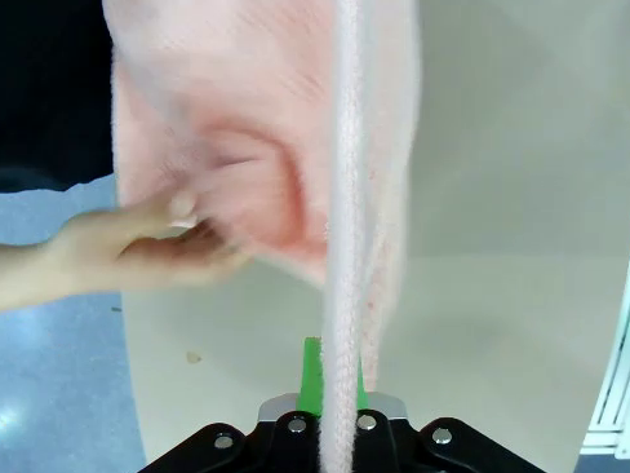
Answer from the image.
Pixel x=76, y=105 and pixel x=495, y=43 differ in depth, and the closer of them is pixel x=495, y=43.
The range from the camera to pixel x=422, y=17 is 16.8 inches.
The segment joining pixel x=422, y=17 and pixel x=436, y=141 has a length of 5.0 inches.
Pixel x=455, y=65 lies at a distance from pixel x=76, y=105 of about 16.6 inches.
